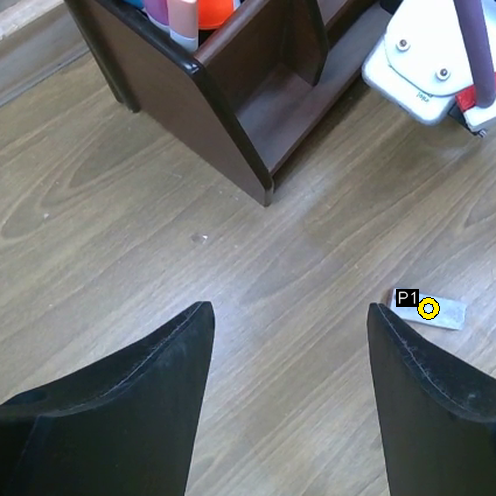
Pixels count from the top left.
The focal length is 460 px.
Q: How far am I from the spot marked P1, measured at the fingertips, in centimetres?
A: 19.9 centimeters
